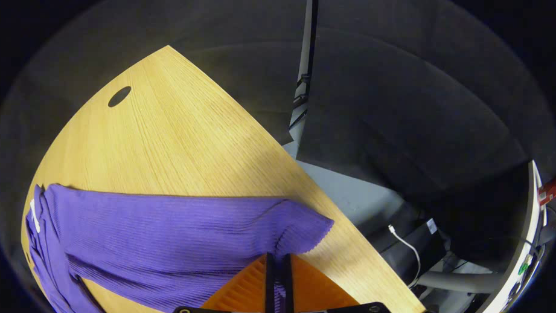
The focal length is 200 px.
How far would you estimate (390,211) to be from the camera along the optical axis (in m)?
0.79

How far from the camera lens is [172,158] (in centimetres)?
16.5

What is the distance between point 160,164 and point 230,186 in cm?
7.9

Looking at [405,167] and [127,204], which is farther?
[405,167]

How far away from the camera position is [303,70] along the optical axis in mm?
543

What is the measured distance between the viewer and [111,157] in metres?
0.17

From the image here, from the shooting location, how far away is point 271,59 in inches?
18.93

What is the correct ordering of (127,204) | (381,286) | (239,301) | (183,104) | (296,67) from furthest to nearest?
(296,67), (183,104), (127,204), (381,286), (239,301)

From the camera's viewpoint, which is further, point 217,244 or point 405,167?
point 405,167

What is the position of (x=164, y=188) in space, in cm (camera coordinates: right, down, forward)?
(-10.1, 2.9, 14.9)

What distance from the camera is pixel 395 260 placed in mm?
383

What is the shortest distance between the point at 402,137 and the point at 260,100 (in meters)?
0.48

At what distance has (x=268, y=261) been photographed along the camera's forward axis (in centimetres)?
10.3

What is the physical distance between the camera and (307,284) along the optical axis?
77 millimetres

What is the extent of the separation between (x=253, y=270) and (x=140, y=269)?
106 mm

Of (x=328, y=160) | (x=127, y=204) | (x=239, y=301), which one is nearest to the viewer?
(x=239, y=301)

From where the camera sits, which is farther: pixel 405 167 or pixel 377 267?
pixel 405 167

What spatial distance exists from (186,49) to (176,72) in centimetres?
19.6

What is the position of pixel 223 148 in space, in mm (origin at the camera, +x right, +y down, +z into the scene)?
(-48, -9, 167)

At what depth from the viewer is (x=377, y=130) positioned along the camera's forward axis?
1.810 ft

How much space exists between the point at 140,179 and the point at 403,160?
694 mm

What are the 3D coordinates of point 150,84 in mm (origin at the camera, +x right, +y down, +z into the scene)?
(-192, -134, 231)

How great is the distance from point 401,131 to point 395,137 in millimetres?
37
